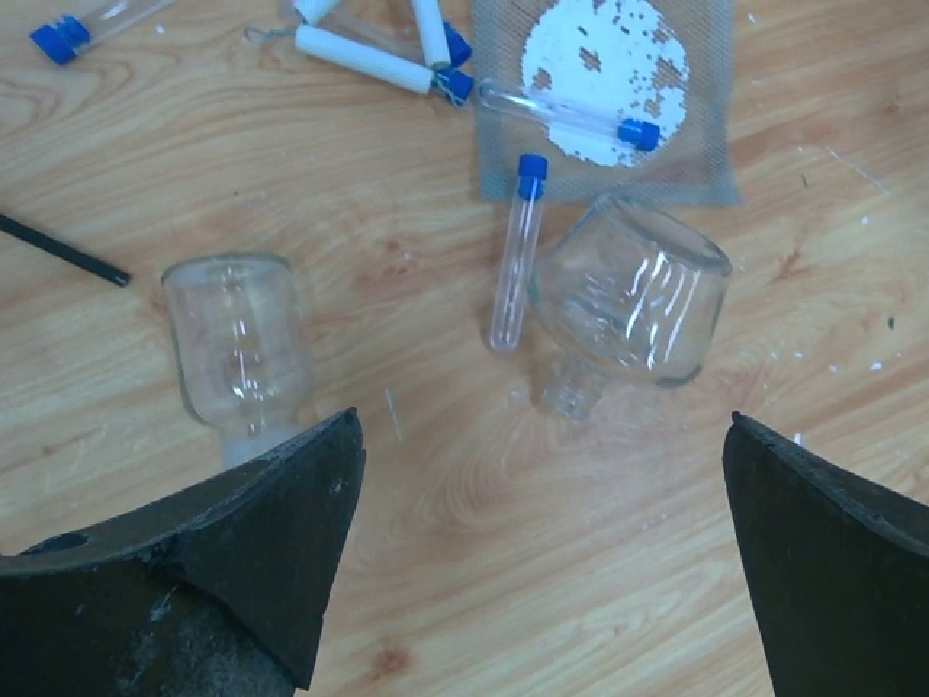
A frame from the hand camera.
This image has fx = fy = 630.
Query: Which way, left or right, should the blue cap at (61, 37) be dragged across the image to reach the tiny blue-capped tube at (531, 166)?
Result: right
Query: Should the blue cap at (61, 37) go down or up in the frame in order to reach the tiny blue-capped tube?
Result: down
